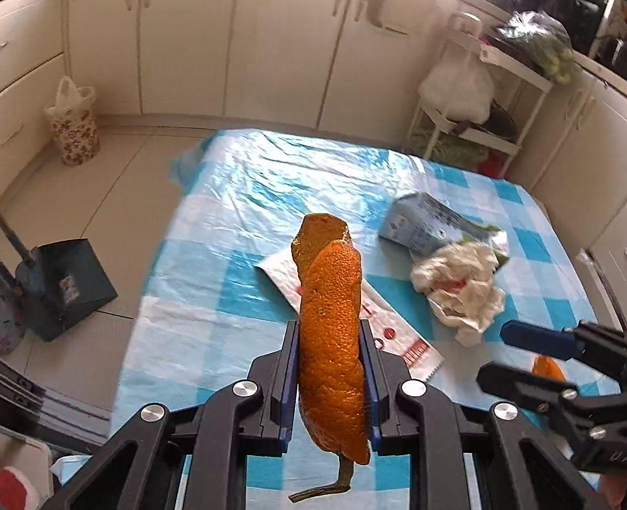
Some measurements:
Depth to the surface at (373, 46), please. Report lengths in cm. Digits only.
84.5
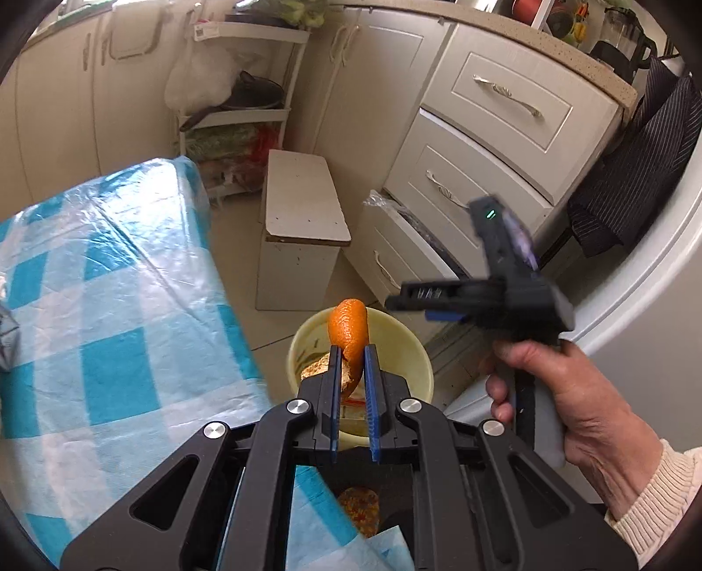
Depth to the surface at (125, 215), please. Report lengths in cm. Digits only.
18.1
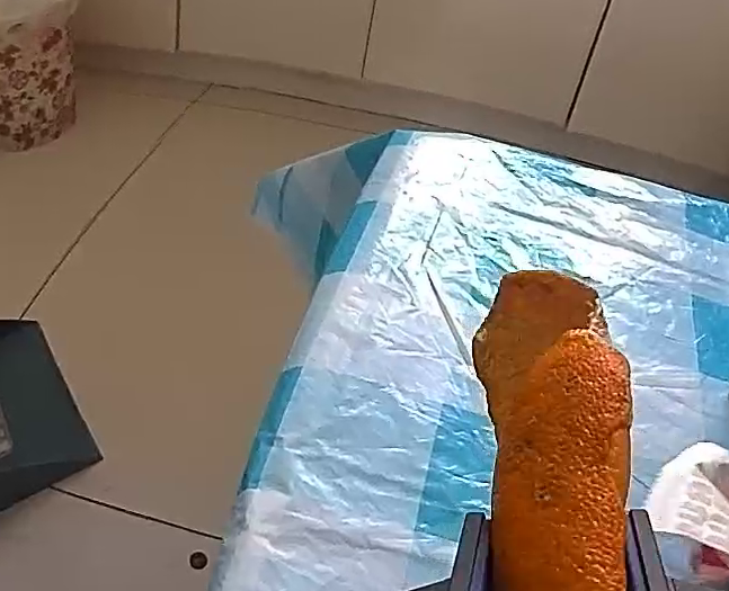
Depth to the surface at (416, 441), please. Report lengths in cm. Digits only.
24.8
